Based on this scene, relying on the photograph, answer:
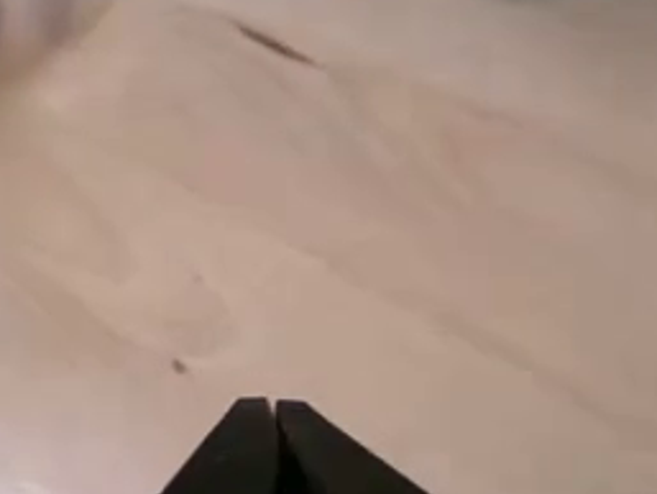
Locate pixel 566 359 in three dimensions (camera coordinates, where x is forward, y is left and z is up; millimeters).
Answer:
(168, -45, -22)

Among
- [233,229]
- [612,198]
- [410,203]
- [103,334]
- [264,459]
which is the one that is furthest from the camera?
[103,334]

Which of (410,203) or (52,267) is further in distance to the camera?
(52,267)

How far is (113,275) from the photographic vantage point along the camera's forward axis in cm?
24.0

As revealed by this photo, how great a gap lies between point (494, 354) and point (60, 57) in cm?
16.8

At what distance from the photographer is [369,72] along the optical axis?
0.20 meters

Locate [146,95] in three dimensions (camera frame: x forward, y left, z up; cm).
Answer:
(23.7, 5.3, 4.3)

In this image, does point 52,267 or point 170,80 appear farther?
point 52,267

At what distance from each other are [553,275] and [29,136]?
0.581 feet

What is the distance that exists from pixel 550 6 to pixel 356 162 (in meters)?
0.05

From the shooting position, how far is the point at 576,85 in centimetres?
17.2

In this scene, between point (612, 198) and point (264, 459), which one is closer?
point (264, 459)

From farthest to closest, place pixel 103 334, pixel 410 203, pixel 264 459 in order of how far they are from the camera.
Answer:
1. pixel 103 334
2. pixel 410 203
3. pixel 264 459

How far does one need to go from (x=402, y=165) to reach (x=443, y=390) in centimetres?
5.0

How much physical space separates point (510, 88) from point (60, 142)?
0.14 meters

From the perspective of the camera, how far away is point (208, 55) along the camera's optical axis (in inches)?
8.86

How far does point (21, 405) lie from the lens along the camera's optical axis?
26.0 cm

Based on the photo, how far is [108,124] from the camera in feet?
0.81

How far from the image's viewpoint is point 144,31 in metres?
0.24

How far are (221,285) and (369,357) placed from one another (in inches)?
1.87

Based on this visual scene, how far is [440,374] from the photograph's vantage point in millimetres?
182

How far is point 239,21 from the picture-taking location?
0.722 feet

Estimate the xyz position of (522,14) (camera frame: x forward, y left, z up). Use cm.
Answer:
(17.8, -3.8, 4.7)
